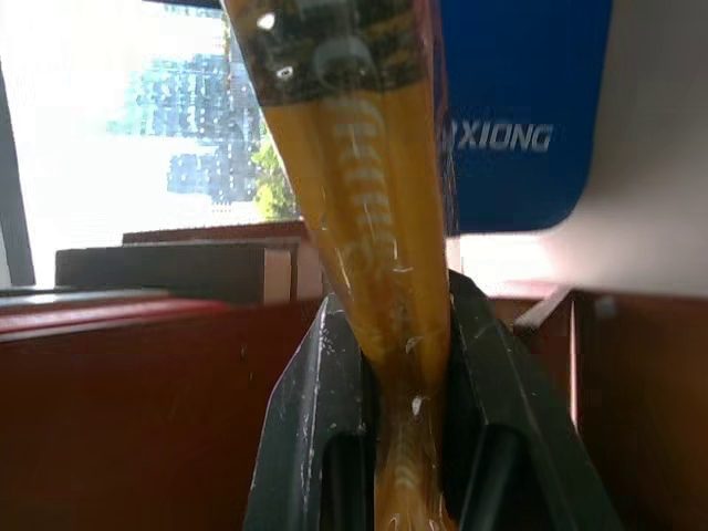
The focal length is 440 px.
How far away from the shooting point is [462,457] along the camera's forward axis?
0.206 feet

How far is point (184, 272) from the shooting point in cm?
27.2

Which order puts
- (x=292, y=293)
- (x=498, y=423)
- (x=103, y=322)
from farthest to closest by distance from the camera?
1. (x=292, y=293)
2. (x=103, y=322)
3. (x=498, y=423)

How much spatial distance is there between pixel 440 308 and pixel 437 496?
34mm

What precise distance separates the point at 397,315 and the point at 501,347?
1.8cm

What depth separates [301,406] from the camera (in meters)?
0.060

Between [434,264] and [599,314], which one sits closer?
[434,264]

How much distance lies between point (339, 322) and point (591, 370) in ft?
1.087

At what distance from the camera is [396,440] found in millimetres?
69

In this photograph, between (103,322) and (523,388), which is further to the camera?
(103,322)

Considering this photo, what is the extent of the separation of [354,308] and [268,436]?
0.021 meters

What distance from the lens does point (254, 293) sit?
0.798 ft

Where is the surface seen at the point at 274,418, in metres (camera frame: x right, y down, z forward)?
(-0.011, 0.021, 0.061)

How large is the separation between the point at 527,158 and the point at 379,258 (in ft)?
0.917

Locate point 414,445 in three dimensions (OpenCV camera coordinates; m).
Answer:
(0.010, 0.028, 0.069)

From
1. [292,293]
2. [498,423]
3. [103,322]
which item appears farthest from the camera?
[292,293]

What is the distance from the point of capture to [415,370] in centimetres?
6.5

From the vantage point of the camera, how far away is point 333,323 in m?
0.071

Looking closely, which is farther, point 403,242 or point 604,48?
point 604,48

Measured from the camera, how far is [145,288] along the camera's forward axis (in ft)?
0.929

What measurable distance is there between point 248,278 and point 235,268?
12 millimetres

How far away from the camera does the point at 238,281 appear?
25.0 cm

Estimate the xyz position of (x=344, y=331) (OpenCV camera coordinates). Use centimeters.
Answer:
(-0.2, 1.0, 6.9)
